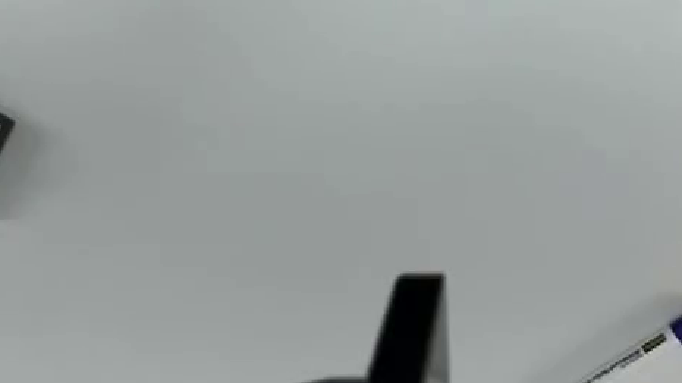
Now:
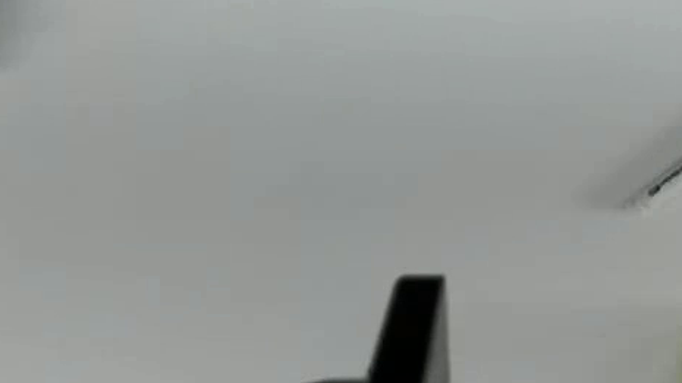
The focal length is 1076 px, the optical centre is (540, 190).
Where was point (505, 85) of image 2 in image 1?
[458, 277]
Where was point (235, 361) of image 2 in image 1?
out of view
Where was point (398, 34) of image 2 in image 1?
[368, 223]
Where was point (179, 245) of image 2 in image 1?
out of view
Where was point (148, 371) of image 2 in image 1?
out of view
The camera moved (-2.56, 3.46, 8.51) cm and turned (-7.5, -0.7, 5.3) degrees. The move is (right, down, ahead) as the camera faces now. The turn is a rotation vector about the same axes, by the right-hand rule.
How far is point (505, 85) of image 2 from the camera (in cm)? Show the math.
Same point in image 1: (458, 277)
Lens distortion: small
With the camera's turn undone = (458, 277) rotated by (7.5, 0.7, -5.3) degrees = (473, 143)
Shift in y = 143 - 85 = 58 px
Pixels from centre = 143 - 190 = -47 px
Depth = (focal length * move down - pixels from centre * move ahead) / shift = (1076 * 3.46 - (-47) * 8.51) / 58 = (3722.96 - (-399.97)) / 58 = 4122.93 / 58 = 71.1 cm
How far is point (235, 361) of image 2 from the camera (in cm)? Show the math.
Same point in image 1: out of view, so can't triangulate
Estimated depth: about 79.6 cm
